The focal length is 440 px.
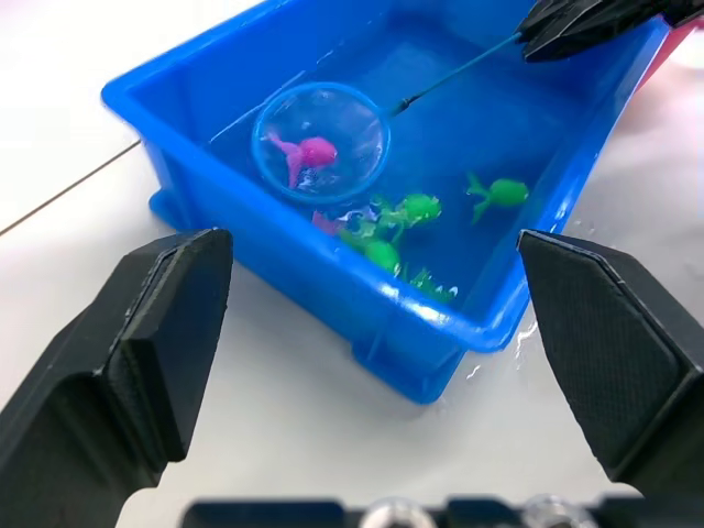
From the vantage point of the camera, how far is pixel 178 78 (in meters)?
0.20

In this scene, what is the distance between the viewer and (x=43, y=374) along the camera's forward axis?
5.4 centimetres

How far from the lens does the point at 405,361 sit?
0.682ft

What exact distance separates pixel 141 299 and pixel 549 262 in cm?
7.6

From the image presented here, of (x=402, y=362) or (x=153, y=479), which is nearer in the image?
(x=153, y=479)

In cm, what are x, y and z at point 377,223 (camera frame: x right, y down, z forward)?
(1.4, -2.2, 23.5)

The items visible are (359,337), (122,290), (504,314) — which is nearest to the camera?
(122,290)

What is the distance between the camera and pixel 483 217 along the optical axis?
0.25 metres

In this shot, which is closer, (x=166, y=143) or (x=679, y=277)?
(x=166, y=143)

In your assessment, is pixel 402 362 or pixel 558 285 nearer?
pixel 558 285

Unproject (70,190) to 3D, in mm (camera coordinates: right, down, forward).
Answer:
(-174, -45, 261)

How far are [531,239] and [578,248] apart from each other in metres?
0.02

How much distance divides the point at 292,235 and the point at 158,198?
11.9cm

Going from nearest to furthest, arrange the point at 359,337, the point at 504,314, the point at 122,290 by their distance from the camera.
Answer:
1. the point at 122,290
2. the point at 504,314
3. the point at 359,337

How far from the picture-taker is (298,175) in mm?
232

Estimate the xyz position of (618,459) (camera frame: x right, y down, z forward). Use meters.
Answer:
(0.043, 0.031, 0.067)

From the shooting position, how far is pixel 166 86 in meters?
0.20

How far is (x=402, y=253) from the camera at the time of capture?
23.5 centimetres

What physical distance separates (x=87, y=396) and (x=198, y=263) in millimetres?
28

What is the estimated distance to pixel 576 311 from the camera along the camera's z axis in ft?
0.25

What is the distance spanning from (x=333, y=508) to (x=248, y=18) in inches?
9.37

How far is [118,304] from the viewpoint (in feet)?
0.20
